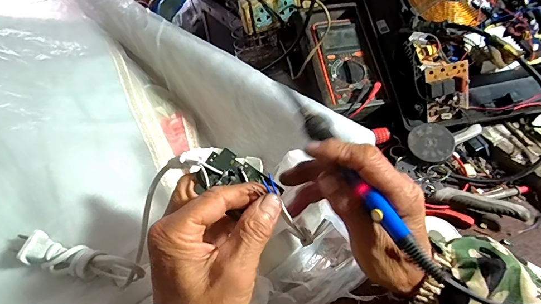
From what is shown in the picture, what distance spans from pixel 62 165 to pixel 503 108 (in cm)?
55.5

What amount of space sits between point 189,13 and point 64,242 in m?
1.638

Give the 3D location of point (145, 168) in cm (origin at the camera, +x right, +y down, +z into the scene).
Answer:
(-13.9, 1.9, 38.9)

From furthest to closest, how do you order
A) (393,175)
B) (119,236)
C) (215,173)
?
(119,236)
(215,173)
(393,175)

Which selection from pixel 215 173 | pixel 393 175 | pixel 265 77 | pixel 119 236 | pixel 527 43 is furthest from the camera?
pixel 527 43

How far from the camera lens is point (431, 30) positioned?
495 mm

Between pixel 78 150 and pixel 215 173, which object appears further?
pixel 78 150

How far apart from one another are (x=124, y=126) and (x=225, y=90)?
0.424ft

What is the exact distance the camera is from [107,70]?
0.476 metres

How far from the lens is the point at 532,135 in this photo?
0.466 meters

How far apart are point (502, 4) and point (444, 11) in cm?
9.1

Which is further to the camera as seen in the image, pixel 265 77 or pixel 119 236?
pixel 265 77

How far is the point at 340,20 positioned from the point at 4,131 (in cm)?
49.2

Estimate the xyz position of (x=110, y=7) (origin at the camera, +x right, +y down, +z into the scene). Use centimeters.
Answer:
(-24.1, -21.6, 53.4)

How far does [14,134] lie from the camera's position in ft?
1.167

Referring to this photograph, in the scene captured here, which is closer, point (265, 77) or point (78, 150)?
point (78, 150)

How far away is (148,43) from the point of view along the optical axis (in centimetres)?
49.3

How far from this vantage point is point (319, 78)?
0.529 metres

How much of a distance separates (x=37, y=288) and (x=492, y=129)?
1.850ft

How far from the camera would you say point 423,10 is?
1.773 feet

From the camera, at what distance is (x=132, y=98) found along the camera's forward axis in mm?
464

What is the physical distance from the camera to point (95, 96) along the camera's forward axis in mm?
443

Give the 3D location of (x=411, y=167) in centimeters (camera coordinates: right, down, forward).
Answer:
(18.4, 2.1, 44.8)
